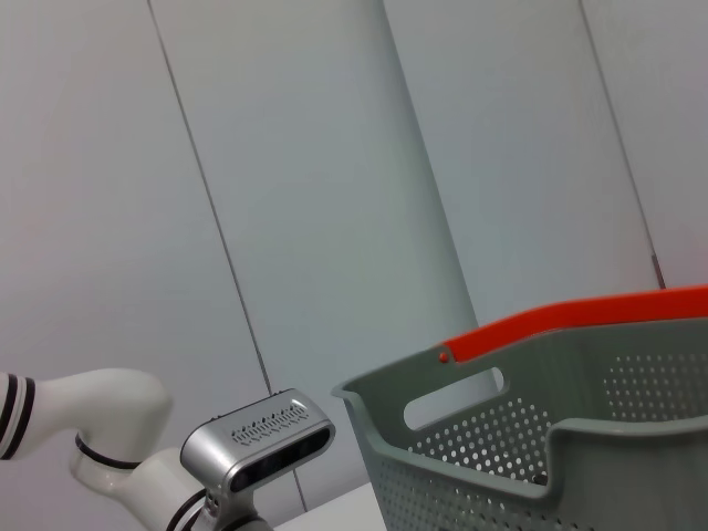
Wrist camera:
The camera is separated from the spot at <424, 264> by 0.992 m.
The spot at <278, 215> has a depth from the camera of 0.913 m.
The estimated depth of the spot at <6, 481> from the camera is 0.762 m.
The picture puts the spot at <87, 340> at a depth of 0.806 m.
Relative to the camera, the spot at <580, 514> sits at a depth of 0.310 m.
